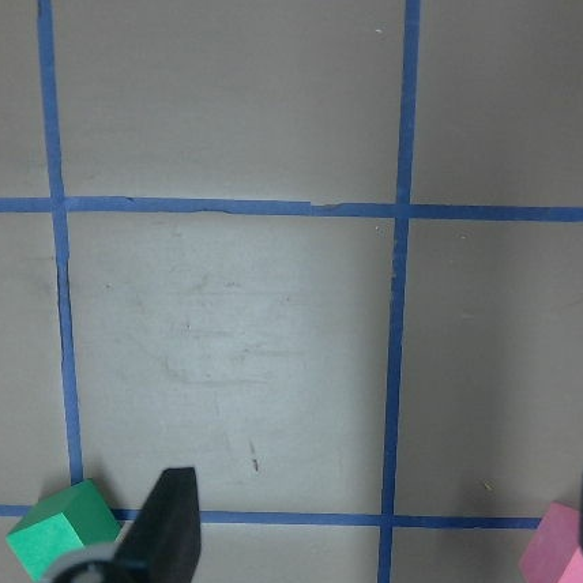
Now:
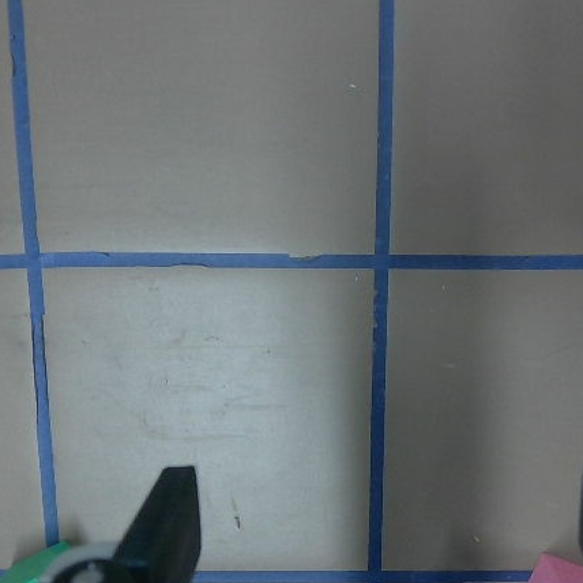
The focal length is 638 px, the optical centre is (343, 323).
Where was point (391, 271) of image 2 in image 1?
[411, 221]
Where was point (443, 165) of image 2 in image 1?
[467, 114]
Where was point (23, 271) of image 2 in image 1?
[48, 215]
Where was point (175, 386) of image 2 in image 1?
[196, 331]
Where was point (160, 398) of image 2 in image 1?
[181, 343]
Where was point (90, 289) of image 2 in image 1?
[114, 233]
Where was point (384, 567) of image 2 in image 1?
[397, 512]
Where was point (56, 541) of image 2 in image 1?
[80, 479]
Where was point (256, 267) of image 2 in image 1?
[278, 214]
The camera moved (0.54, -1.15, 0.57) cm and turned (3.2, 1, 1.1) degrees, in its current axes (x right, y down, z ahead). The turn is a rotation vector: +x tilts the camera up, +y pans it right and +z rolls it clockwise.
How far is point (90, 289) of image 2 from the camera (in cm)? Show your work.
In image 1: (114, 233)
Lens distortion: small
With the camera's turn undone = (114, 233) rotated by (-3.2, -1, -1.1) degrees = (101, 273)
Disparity in y = 273 - 289 = -16 px
Pixels from centre = 273 - 323 = -50 px
Depth = (focal length · move down - pixels from centre · move ahead) / disparity = (638 · (-1.15) - (-50) · 0.57) / (-16) = (-733.7 - (-28.5)) / (-16) = -705.2 / (-16) = 44.1 cm
